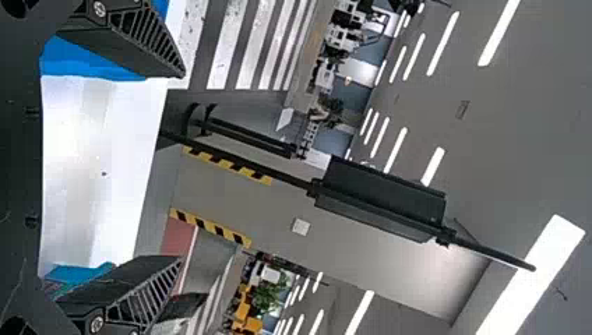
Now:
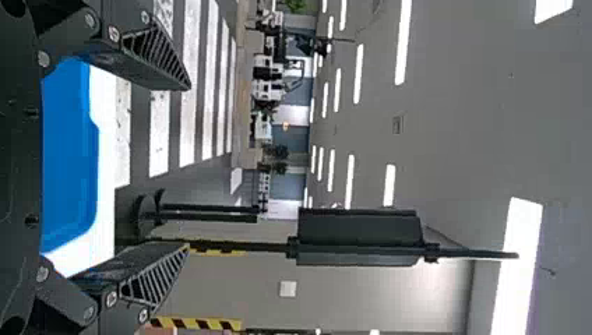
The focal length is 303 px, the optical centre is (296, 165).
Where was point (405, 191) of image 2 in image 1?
[447, 179]
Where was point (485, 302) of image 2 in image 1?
[483, 302]
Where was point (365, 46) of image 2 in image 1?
[460, 15]
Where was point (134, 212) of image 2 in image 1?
[186, 115]
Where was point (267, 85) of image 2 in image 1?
[342, 33]
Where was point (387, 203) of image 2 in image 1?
[424, 182]
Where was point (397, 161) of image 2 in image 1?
[448, 146]
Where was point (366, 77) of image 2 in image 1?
[449, 50]
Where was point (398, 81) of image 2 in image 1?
[482, 62]
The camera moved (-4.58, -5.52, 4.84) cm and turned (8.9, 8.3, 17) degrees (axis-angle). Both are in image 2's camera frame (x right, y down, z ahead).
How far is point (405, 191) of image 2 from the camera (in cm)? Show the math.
Match in image 1: (447, 179)
Lens distortion: small
Without the rotation = (447, 179) rotated by (-8.9, -8.3, -17) degrees = (401, 187)
Shift in x = 401 - 405 = -4 px, too small to triangulate
Depth by eye ≈ 369.3 cm
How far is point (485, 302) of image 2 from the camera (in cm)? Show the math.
Match in image 1: (483, 302)
Lens distortion: small
Without the rotation = (483, 302) rotated by (-8.9, -8.3, -17) degrees = (475, 292)
Shift in x = 475 - 485 = -10 px
Pixels from centre = 475 - 296 = 179 px
Depth = (focal length × move right - pixels from centre × move ahead) / shift = (303 × (-4.58) - 179 × 4.84) / (-10) = (-1387.74 - 866.36) / (-10) = -2254.1 / (-10) = 225.4 cm
